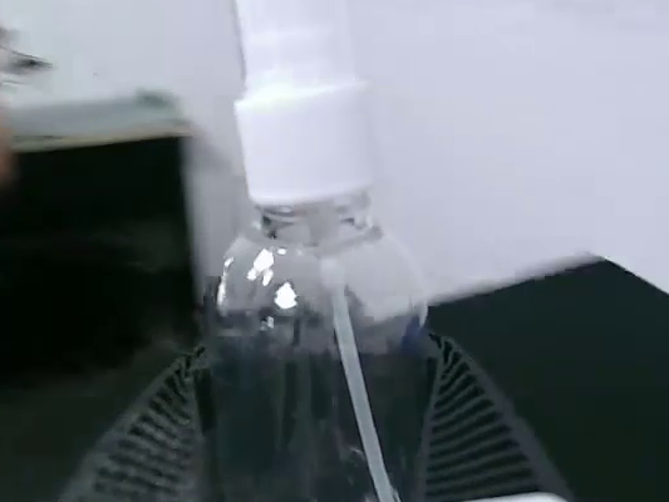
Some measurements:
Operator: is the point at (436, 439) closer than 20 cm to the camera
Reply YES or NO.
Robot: YES
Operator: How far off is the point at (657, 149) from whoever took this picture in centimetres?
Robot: 47.7 cm
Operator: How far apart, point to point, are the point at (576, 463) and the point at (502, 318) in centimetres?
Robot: 15.9 cm
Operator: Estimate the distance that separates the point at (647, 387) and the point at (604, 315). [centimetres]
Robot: 9.0 cm
